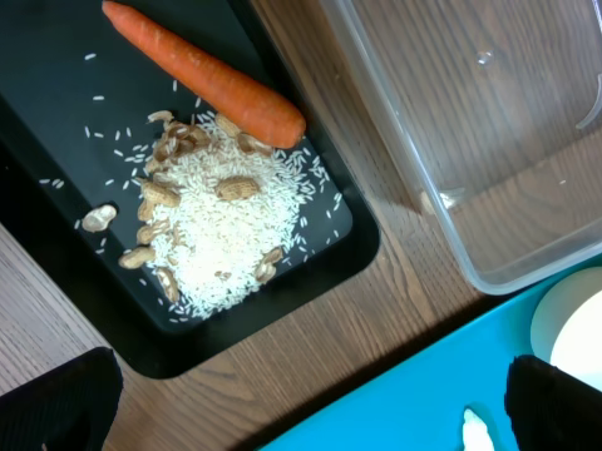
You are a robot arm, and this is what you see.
depth check: the spot at column 493, row 35 beyond the spot at column 74, row 342?
A: No
B: Yes
Answer:
A
depth check: the spot at column 494, row 135 beyond the spot at column 269, row 381?
A: Yes
B: No
Answer:
B
What is the direct line distance between the spot at column 494, row 135 and the spot at column 369, row 226?
A: 20 cm
B: 3 cm
C: 11 cm
D: 6 cm
Answer:
C
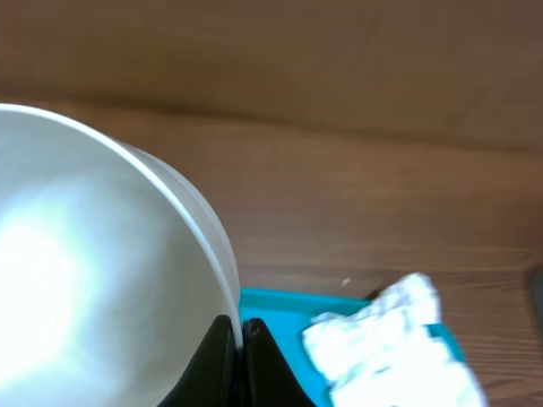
depth check: the spot at column 373, row 331 beyond the spot at column 539, row 257?
A: No
B: Yes
Answer:
A
depth check: the spot at column 399, row 383 beyond the spot at column 71, row 71?
A: Yes
B: No
Answer:
B
What is the direct line distance between the spot at column 539, row 257 and the spot at column 76, row 35?
A: 24 cm
B: 50 cm
Answer:
B
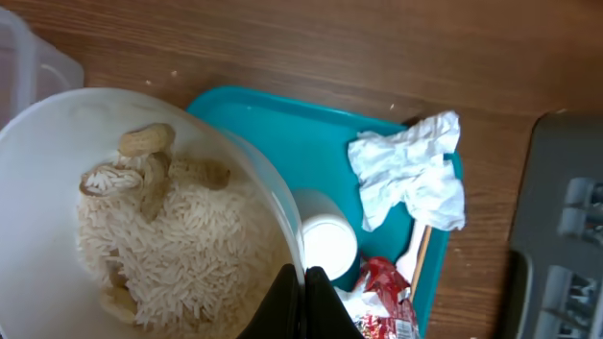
depth check: the spot at column 64, row 226 beyond the spot at column 482, row 185?
A: No
B: Yes
Answer:
A
depth check: the spot at column 361, row 35 beyond the spot at column 71, row 299?
A: No
B: Yes
Answer:
B
What is the direct line distance between the spot at column 482, row 185 and the spot at column 361, row 35?
A: 15 cm
B: 23 cm
Answer:
B
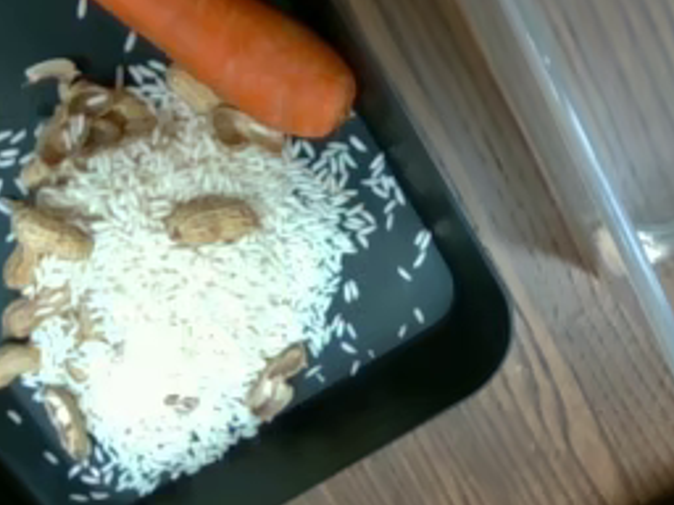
depth check: the spot at column 314, row 306 beyond the spot at column 325, row 43?
A: Yes
B: No
Answer:
A
What is the direct line distance between the spot at column 506, row 64 and the spot at column 206, row 374?
A: 6 cm
B: 3 cm
C: 1 cm
D: 14 cm
Answer:
D
